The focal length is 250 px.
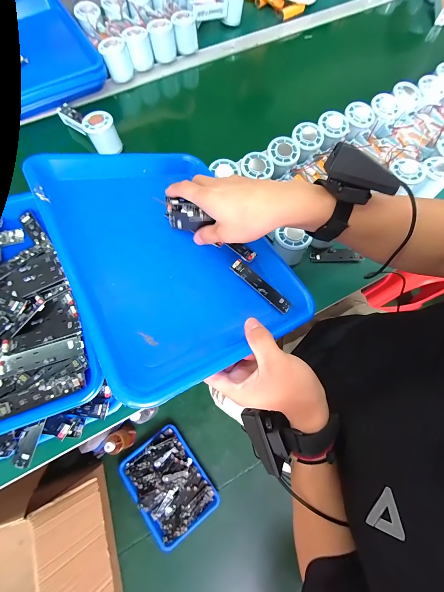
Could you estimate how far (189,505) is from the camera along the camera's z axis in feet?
3.025

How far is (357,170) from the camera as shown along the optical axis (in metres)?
0.237

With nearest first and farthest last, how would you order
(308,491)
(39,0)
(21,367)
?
(308,491) → (21,367) → (39,0)

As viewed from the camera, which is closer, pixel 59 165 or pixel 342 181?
pixel 342 181

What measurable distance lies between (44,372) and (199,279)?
0.227 m

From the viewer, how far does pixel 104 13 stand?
572mm

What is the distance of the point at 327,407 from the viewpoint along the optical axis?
0.261 metres

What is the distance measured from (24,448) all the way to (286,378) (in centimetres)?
34.4

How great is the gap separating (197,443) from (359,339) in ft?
2.895

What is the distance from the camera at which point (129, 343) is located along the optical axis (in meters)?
0.241

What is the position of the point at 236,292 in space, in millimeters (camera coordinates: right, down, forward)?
(18, -5, 327)

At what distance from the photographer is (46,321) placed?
34.6 centimetres

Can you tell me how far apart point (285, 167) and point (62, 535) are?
0.984 meters

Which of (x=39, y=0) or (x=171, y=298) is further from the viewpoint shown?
(x=39, y=0)

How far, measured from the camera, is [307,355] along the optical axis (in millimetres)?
453

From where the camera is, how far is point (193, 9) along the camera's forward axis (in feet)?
1.876

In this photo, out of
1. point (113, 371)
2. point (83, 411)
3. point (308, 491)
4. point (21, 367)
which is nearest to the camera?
point (113, 371)

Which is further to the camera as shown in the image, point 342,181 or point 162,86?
point 162,86

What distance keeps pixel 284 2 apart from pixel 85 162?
2.387ft

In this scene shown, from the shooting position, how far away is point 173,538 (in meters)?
0.894

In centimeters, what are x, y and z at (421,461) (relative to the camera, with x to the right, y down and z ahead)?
(15.1, 12.5, 19.2)

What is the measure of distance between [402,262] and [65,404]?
45.2 centimetres

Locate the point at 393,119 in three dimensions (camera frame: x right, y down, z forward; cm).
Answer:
(33.0, -34.1, 49.0)
